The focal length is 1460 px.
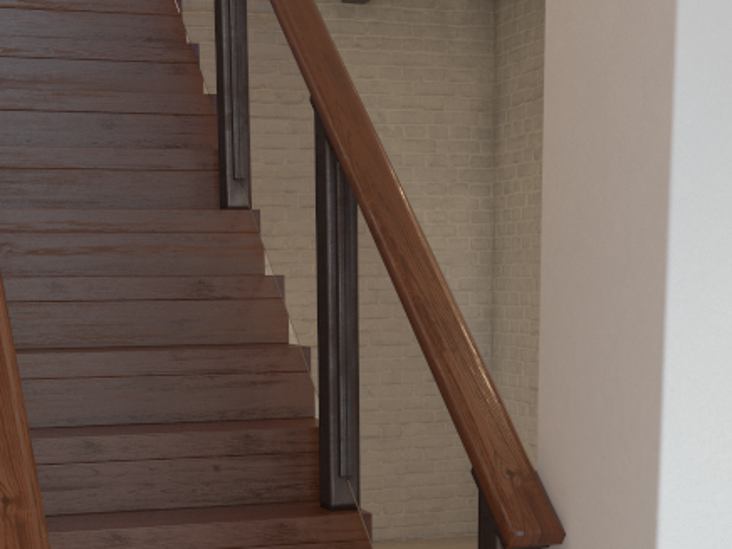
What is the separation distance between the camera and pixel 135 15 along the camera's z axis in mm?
5378

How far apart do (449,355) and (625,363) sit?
0.58 m

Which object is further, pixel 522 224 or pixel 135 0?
pixel 522 224

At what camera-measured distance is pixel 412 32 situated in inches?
330

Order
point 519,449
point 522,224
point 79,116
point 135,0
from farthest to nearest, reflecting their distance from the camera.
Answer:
point 522,224
point 135,0
point 79,116
point 519,449

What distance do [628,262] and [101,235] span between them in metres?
2.28

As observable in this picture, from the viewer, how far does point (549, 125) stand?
8.71 ft

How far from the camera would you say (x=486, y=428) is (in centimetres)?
273

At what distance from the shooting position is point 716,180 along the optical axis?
2283mm

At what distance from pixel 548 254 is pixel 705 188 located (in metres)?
0.43

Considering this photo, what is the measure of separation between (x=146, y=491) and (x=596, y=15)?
1.71 metres

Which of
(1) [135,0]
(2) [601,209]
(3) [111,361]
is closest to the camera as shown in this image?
(2) [601,209]

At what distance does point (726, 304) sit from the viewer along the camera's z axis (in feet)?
7.52

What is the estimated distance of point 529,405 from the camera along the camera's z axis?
8022mm

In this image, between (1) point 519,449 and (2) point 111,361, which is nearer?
(1) point 519,449

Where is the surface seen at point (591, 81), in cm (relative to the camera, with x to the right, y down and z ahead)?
(37, -30, 251)

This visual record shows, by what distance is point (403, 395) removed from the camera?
3.18 m

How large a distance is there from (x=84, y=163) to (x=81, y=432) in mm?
1157

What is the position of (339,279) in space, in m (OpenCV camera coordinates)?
(-0.06, 0.02, 3.56)

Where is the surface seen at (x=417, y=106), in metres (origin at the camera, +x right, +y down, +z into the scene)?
(0.28, -0.88, 8.38)

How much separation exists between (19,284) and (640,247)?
2.15 m

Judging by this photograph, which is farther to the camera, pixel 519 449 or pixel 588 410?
pixel 519 449

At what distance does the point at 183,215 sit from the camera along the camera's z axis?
4.41 metres
